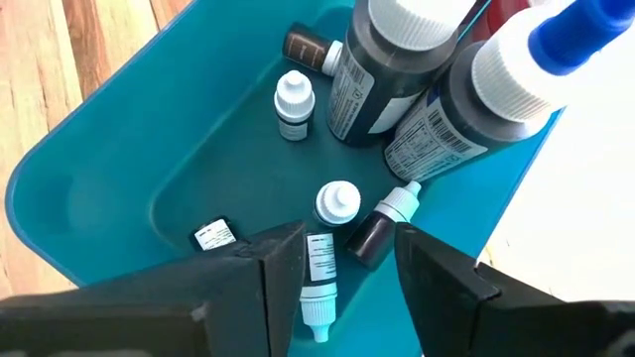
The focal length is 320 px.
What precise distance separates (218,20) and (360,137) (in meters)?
0.078

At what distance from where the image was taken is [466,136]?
10.0 centimetres

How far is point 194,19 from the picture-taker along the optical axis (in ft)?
0.378

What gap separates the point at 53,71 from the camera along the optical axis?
0.166 meters

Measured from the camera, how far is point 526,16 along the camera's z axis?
82 millimetres

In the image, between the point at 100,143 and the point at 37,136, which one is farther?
the point at 37,136

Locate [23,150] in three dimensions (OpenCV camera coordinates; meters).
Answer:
(-0.148, -0.014, 0.156)

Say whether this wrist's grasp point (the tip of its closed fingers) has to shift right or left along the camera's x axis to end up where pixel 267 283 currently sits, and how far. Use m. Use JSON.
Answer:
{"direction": "left", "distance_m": 0.022}

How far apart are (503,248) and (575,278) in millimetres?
41

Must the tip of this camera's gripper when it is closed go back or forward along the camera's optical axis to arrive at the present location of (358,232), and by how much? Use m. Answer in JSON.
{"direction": "forward", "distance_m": 0.041}

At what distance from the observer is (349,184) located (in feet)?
0.408

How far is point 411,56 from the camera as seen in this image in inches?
3.75

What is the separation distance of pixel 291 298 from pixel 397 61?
2.92 inches

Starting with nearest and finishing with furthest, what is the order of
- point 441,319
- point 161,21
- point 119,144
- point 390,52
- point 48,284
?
point 441,319 < point 390,52 < point 119,144 < point 48,284 < point 161,21

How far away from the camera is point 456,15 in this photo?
0.083m

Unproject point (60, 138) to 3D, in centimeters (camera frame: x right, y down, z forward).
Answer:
(-8.0, -1.2, 9.6)

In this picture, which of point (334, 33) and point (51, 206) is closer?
point (51, 206)

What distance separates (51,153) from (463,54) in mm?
127

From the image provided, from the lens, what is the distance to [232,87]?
16.0 centimetres

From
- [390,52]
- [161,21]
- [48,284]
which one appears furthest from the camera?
[161,21]

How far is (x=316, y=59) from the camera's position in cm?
16.4

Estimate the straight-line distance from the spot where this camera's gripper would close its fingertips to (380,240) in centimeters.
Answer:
4.1

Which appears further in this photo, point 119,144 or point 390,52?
point 119,144

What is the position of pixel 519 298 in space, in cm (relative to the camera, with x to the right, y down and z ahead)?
(3.6, 2.2, 5.8)

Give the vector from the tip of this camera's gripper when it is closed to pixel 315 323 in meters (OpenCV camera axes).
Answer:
(-0.014, 0.043, 0.028)

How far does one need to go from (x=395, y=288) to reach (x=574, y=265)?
10.6cm
